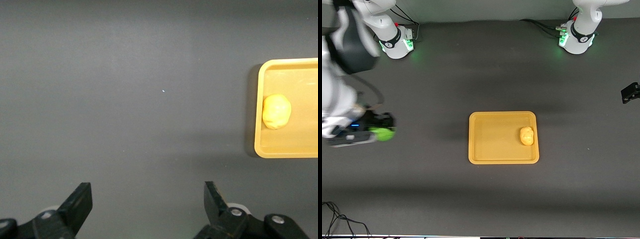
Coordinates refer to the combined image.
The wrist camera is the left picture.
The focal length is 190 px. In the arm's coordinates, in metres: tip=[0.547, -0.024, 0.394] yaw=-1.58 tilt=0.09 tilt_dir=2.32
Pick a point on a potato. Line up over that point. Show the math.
Potato: pixel (276, 112)
Going straight down, the gripper lands at: (166, 122)
Error right in the picture ≈ 0.279 m
Error up in the picture ≈ 0.033 m
Picture right, in the arm's axes = (cos(yaw), sin(yaw)) = (cos(-1.58), sin(-1.58)) = (-0.009, -1.000)
Picture up, in the arm's axes = (-sin(yaw), cos(yaw)) = (1.000, -0.009)
Move = error right × picture right + error up × picture up = 0.279 × (-0.009, -1.000) + 0.033 × (1.000, -0.009) = (0.030, -0.279) m
New position = tip + move = (0.547, -0.024) + (0.030, -0.279) = (0.577, -0.303) m
Length of the move = √(0.030² + (-0.279)²) = 0.281 m
Lined up before the move (within 0.02 m)? 0.281 ≥ 0.02, so no
